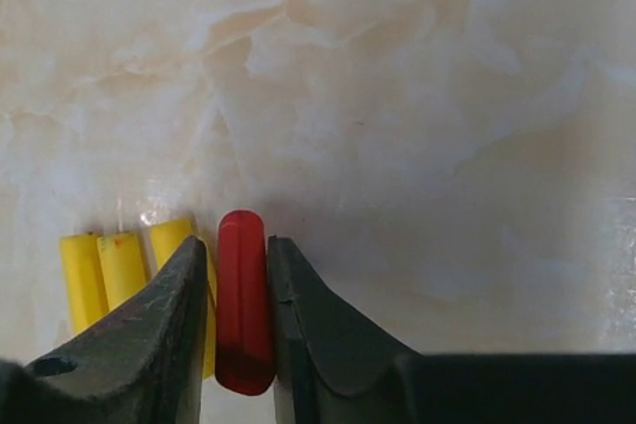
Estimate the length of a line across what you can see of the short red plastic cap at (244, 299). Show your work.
Actual size ≈ 4.1 cm
Endpoints: (244, 211), (244, 393)
Size in pixels = 393 - 211 = 182 px
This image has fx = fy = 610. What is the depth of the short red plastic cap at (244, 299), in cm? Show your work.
Distance = focal length · actual size / size in pixels = 610 · 4.1 / 182 = 13.7 cm
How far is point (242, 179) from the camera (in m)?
0.157
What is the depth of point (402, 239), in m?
0.141
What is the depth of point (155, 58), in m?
0.166
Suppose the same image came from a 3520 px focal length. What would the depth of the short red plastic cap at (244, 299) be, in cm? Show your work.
Distance = focal length · actual size / size in pixels = 3520 · 4.1 / 182 = 79.3 cm
